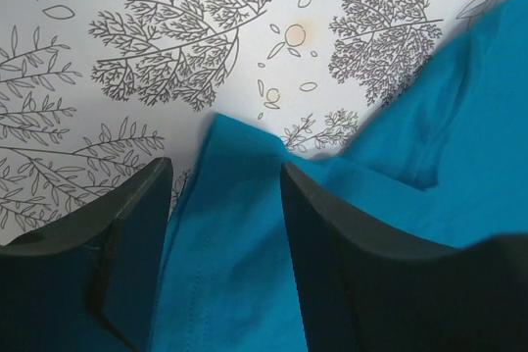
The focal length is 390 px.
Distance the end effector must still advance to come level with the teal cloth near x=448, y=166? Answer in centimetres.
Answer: 2.7 centimetres
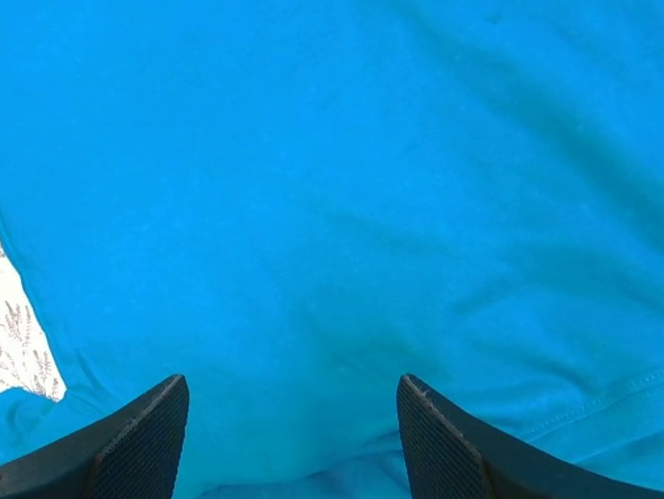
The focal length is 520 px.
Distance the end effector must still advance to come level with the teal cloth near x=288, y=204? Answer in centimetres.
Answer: 11.9 centimetres
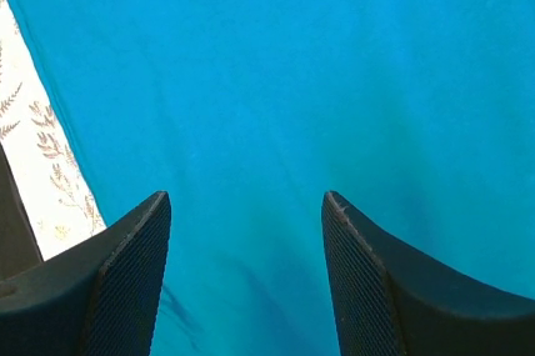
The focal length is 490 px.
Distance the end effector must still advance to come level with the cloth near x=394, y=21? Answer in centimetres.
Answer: 11.4 centimetres
